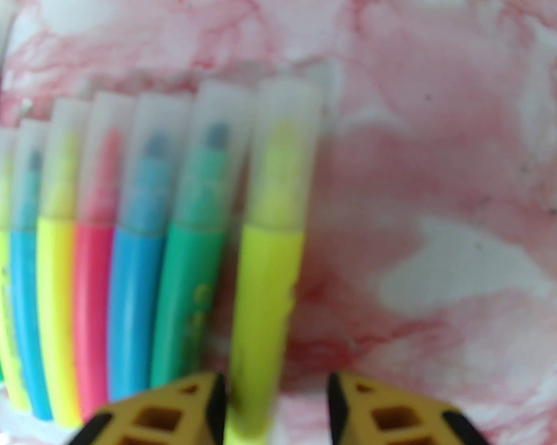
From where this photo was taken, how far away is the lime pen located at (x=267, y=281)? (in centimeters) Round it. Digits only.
8
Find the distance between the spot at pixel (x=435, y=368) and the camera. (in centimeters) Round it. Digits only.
10
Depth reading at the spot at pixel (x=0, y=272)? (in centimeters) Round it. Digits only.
9
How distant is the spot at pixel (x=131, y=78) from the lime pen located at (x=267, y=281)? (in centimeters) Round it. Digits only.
7
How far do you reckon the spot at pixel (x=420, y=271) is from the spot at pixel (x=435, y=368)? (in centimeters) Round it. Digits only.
4
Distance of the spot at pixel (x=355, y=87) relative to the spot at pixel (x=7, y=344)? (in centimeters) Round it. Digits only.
16
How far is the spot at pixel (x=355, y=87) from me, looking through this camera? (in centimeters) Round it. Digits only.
8
